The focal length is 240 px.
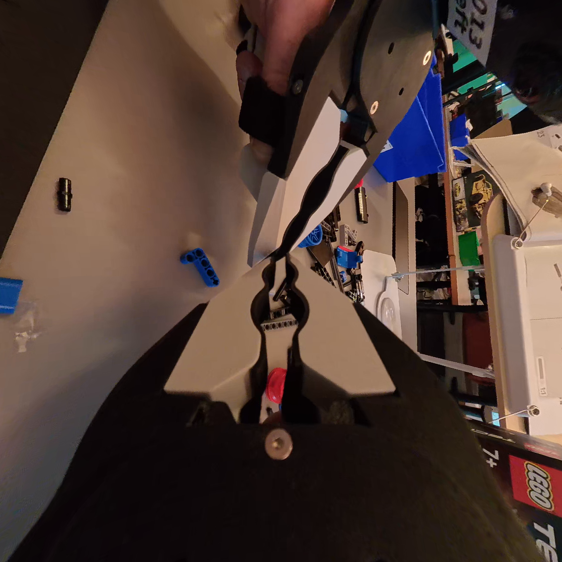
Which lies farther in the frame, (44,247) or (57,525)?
(44,247)

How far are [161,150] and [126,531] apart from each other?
0.611 feet

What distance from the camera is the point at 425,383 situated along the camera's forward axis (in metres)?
0.066

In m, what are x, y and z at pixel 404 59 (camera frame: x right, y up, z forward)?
(0.062, 0.111, 0.118)

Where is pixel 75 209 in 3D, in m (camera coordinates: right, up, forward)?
(-0.109, 0.038, 0.125)

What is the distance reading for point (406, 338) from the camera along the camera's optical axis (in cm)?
51.3

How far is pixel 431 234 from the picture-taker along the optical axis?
188.4 centimetres

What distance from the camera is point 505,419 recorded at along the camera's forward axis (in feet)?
0.920

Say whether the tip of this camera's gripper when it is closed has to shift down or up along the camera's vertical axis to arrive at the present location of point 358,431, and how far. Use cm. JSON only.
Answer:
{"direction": "down", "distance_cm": 4.8}

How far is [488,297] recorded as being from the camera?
297 mm

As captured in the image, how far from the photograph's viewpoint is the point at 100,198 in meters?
0.133

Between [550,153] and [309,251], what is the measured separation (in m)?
0.360

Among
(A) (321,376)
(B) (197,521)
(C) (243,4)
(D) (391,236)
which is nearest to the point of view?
(B) (197,521)

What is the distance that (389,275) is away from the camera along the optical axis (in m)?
0.456

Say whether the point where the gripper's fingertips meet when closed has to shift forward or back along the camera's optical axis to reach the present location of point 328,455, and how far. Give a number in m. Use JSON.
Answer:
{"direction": "back", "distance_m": 0.105}

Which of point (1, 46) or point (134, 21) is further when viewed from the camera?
point (134, 21)

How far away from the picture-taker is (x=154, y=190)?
15.5cm

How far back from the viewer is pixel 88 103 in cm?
13.2

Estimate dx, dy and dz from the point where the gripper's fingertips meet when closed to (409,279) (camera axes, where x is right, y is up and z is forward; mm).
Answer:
(307, -12, 414)

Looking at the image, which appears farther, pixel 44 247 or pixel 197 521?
pixel 44 247

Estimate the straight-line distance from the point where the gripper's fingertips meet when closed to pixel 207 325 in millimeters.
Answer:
80

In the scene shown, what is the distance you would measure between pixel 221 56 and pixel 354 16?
16.5 centimetres

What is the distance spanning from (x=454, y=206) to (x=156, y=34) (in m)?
2.041

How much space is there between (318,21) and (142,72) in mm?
120

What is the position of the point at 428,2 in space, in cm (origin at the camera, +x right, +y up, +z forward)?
(6.6, 12.5, 10.6)

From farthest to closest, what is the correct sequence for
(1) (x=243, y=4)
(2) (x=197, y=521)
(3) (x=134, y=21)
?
1. (3) (x=134, y=21)
2. (1) (x=243, y=4)
3. (2) (x=197, y=521)

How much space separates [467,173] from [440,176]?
18.3cm
